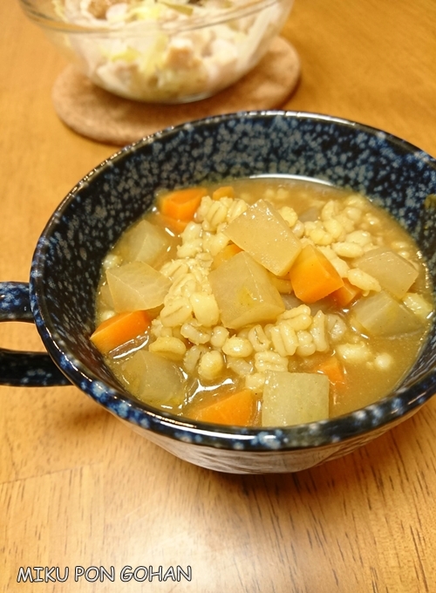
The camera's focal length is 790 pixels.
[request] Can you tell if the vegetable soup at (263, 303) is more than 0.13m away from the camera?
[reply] yes
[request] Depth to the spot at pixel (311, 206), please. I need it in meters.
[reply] roughly 0.286m
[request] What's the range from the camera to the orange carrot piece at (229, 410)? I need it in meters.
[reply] roughly 0.226m
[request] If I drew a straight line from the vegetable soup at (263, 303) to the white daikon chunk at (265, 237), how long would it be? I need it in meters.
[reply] roughly 0.022m
